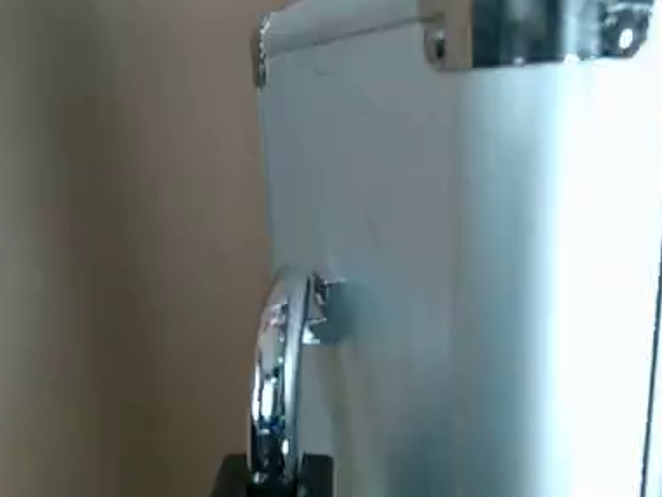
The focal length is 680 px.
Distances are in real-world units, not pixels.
The distance separating the point at (417, 492) and the point at (87, 254) is roughly 276 mm.
From the lens, the point at (515, 346) is about 129 mm away.
The camera is separated from the point at (357, 141) by 165 mm.
The point at (417, 471) is at a depth of 157 mm.
The range from the camera to the point at (450, 186) is 131 mm.
Of the point at (87, 254) and the point at (417, 492), nearest the camera position is the point at (417, 492).
